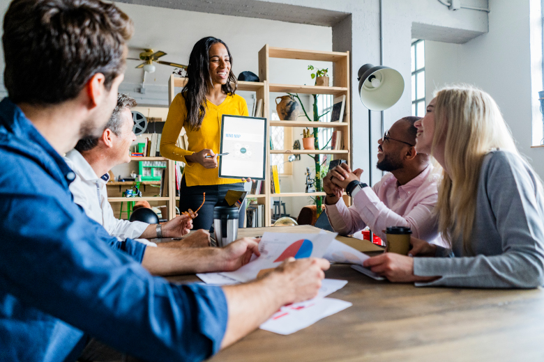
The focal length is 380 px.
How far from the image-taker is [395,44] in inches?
156

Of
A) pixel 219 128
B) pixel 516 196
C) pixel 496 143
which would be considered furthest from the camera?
pixel 219 128

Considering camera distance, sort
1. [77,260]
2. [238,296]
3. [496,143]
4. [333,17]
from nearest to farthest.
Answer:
[77,260] → [238,296] → [496,143] → [333,17]

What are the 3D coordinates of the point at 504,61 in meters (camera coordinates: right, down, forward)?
(2.56, -1.32, 4.20)

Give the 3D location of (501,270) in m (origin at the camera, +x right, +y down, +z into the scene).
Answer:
(0.53, 0.21, 0.88)

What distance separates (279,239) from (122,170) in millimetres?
10731

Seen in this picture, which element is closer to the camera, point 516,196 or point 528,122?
point 516,196

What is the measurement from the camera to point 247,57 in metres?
7.19

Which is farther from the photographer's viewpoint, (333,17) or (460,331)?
(333,17)

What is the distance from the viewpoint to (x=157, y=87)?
31.5ft

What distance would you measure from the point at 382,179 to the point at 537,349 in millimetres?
1603

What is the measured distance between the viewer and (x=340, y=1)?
376 centimetres

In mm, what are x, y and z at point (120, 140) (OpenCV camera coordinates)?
(-656, -173, 1648)

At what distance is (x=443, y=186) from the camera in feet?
4.37

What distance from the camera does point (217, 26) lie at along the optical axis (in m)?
5.80

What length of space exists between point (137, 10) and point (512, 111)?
4824 mm

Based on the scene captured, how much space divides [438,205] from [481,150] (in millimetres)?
271

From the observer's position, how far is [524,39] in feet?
13.0

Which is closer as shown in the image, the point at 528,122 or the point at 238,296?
the point at 238,296

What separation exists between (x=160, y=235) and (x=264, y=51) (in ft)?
8.93

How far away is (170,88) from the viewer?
150 inches

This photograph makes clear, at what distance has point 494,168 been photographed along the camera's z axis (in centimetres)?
105

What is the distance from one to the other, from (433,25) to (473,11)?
0.60 meters
